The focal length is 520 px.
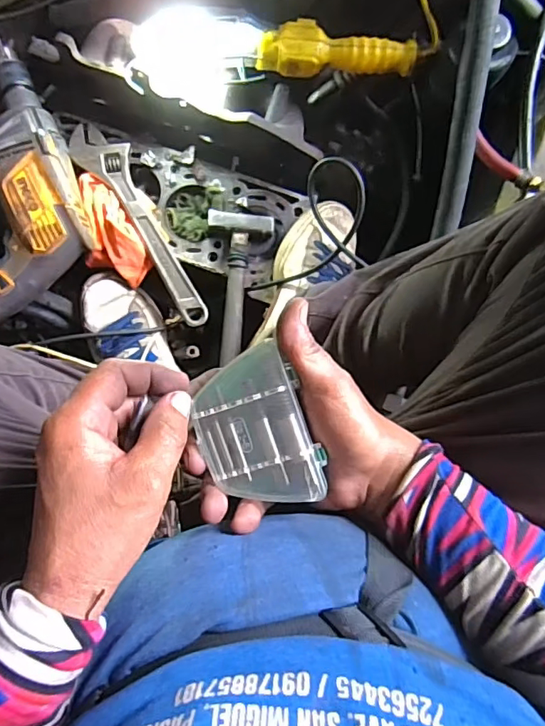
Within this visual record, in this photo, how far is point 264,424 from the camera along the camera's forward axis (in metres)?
0.319

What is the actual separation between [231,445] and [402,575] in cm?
12.7

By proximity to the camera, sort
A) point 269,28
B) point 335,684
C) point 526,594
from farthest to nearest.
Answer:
1. point 269,28
2. point 526,594
3. point 335,684

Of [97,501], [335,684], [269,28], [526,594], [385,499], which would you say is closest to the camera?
[335,684]

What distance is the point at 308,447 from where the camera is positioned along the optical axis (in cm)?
31.6

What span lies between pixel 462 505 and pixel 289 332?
0.466 ft

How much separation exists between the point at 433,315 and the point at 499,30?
36.6 centimetres

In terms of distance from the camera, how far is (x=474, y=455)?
321 millimetres

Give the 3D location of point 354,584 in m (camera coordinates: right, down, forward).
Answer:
(0.045, 0.121, 0.283)

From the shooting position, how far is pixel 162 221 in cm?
66.1

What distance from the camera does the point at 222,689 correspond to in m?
0.223

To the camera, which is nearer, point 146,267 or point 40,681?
point 40,681

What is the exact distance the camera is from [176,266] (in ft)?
2.109

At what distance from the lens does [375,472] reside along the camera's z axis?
318 millimetres

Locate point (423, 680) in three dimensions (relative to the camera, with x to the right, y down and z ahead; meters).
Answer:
(0.067, 0.141, 0.229)

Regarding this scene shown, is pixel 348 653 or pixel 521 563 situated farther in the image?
pixel 521 563

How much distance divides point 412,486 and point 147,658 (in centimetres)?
17.3

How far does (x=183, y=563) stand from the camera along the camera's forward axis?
294mm

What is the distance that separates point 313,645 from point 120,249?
1.721ft

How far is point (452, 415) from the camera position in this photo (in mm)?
326

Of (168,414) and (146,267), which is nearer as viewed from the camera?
(168,414)

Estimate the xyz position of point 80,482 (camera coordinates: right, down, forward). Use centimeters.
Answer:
(-9.4, 5.8, 24.9)

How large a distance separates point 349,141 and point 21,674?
711 mm
